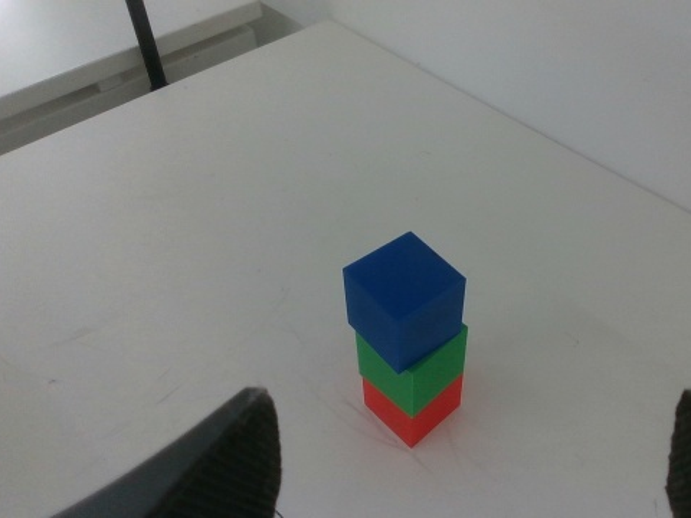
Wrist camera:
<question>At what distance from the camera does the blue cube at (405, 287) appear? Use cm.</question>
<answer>About 37.1 cm</answer>
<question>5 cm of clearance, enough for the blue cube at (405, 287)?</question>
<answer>No</answer>
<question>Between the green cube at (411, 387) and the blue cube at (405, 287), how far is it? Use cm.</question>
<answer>About 6.9 cm</answer>
